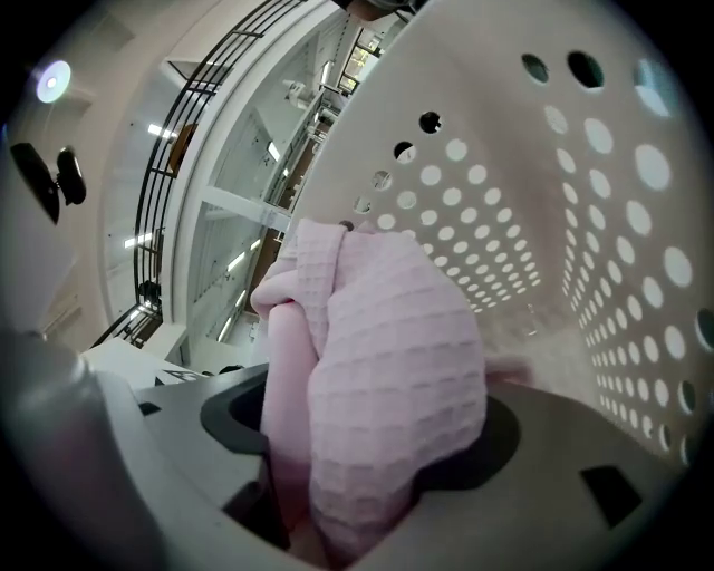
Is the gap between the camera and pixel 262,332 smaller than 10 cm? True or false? false
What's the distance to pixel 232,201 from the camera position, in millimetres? 1892
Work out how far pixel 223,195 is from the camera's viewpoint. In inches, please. 71.9
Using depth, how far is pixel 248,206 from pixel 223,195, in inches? 16.2
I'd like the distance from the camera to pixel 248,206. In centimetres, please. 197.9
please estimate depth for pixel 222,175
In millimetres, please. 2000
